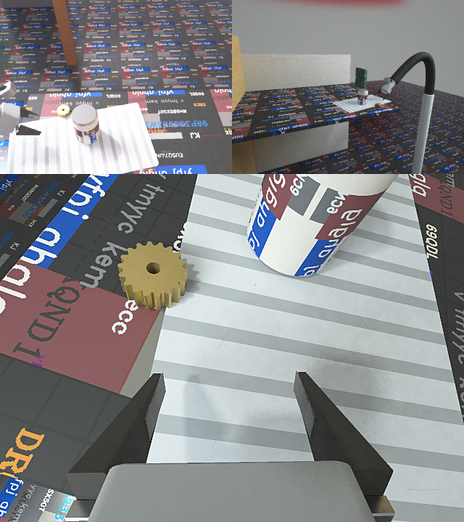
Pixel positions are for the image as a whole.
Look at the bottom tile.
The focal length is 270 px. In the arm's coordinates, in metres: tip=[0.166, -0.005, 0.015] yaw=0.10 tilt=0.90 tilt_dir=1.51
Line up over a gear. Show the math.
Gear: at (153, 284)
Going straight down, the gripper lands at: (218, 395)
Gap right in the image ~ -0.045 m
Gap up in the image ~ 0.065 m
Image right, in the arm's axes = (cos(yaw), sin(yaw)) = (cos(0.10), sin(0.10)) = (0.995, 0.100)
Image up, in the arm's axes = (-sin(yaw), cos(yaw)) = (-0.100, 0.995)
Move = gap right * image right + gap up * image up = -0.045 * (0.995, 0.100) + 0.065 * (-0.100, 0.995) = (-0.051, 0.060) m
New position = tip + move = (0.166, -0.005) + (-0.051, 0.060) = (0.115, 0.055) m
Distance to move = sqrt((-0.051)**2 + 0.060**2) = 0.079 m
Lined up before moving (within 0.02 m)? 0.079 >= 0.02, so no
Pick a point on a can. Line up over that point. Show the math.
Can: at (309, 217)
Going straight down, the gripper lands at: (218, 395)
Gap right in the image ~ 0.046 m
Gap up in the image ~ 0.098 m
Image right, in the arm's axes = (cos(yaw), sin(yaw)) = (cos(0.10), sin(0.10)) = (0.995, 0.100)
Image up, in the arm's axes = (-sin(yaw), cos(yaw)) = (-0.100, 0.995)
Move = gap right * image right + gap up * image up = 0.046 * (0.995, 0.100) + 0.098 * (-0.100, 0.995) = (0.036, 0.102) m
New position = tip + move = (0.166, -0.005) + (0.036, 0.102) = (0.202, 0.097) m
Distance to move = sqrt(0.036**2 + 0.102**2) = 0.108 m
Lined up before moving (within 0.02 m)? 0.108 >= 0.02, so no
